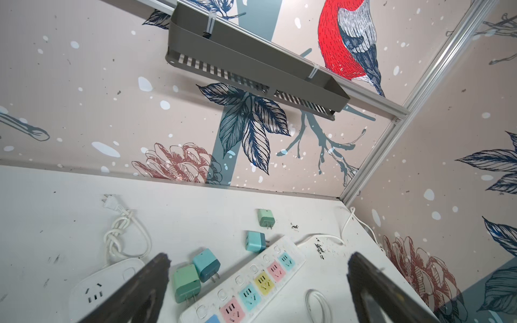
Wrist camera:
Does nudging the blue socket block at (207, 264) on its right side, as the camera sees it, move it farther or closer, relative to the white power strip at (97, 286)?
closer
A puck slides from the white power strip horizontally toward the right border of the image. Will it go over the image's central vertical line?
yes
